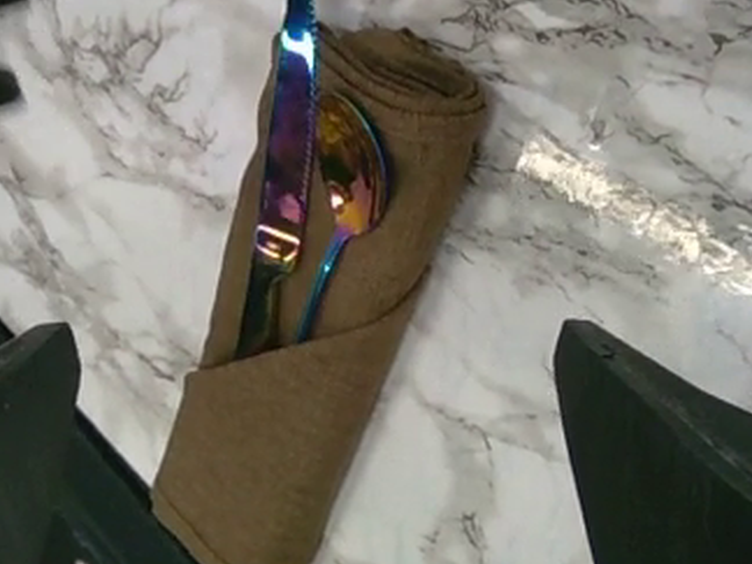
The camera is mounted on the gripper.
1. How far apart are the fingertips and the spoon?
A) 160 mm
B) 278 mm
A)
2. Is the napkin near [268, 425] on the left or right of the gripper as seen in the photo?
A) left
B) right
A)
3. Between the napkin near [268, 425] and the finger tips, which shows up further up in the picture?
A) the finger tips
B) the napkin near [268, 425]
A)
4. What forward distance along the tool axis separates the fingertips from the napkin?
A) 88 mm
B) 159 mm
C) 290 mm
A)
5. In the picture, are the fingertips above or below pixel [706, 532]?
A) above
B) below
A)
